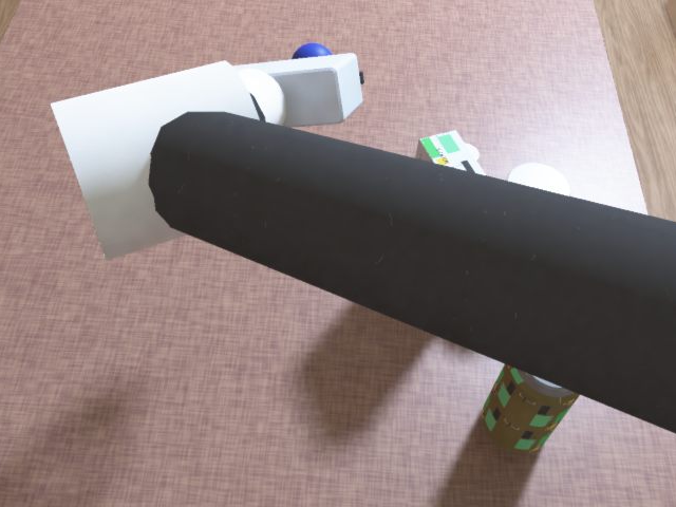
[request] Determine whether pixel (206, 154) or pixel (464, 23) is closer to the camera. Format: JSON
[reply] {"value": "pixel (206, 154)"}
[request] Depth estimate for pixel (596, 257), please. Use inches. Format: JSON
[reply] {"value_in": 9.2}
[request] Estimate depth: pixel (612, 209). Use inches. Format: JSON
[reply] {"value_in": 10.0}
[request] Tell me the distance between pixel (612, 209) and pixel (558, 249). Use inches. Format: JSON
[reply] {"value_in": 1.2}
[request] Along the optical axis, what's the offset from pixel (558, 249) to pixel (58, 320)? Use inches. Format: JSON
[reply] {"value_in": 20.6}
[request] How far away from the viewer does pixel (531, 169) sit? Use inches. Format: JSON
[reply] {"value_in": 29.9}
